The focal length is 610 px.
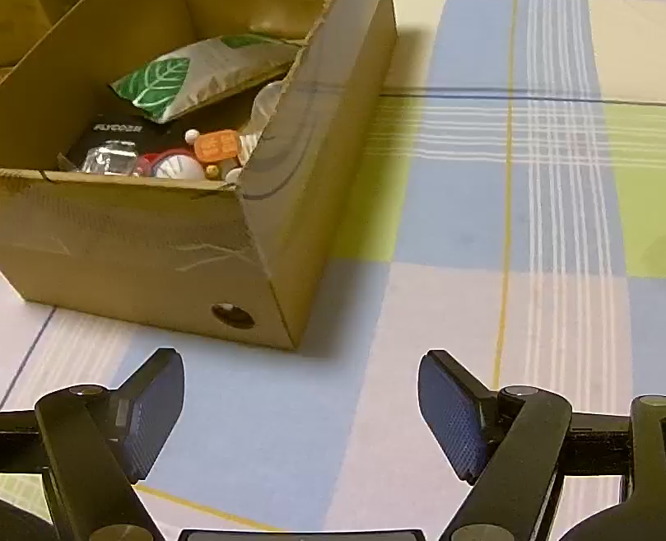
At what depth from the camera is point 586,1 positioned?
53.8 cm

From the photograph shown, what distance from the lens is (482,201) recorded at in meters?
0.403

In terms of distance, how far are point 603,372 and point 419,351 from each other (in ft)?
0.341

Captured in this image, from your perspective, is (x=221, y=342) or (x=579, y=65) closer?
(x=221, y=342)

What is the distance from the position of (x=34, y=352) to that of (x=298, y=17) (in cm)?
37.8

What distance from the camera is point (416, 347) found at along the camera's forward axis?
34.3cm

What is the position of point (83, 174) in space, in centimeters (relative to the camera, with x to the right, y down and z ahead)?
(-11.9, -4.4, 27.3)

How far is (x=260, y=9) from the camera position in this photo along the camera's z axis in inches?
21.43

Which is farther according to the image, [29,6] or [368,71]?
[29,6]

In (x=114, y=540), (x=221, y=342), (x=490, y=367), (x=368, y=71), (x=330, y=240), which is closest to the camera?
(x=114, y=540)

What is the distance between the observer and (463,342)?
33.9cm

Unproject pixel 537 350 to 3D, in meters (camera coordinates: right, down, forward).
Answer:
(0.114, 0.046, 0.327)

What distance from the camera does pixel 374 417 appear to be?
0.319 meters

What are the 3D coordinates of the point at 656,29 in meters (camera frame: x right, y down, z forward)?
(0.312, -0.221, 0.493)

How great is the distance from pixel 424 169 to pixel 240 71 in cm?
17.2

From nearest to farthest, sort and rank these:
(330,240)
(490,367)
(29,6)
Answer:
(490,367) → (330,240) → (29,6)

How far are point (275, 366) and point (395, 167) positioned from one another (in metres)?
0.175

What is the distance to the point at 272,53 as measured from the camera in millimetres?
506

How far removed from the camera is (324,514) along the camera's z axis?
0.290 metres

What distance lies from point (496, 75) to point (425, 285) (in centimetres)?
22.4

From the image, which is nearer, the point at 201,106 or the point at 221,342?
the point at 221,342

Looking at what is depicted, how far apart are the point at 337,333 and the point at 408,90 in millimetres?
235

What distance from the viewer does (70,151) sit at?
0.435 meters
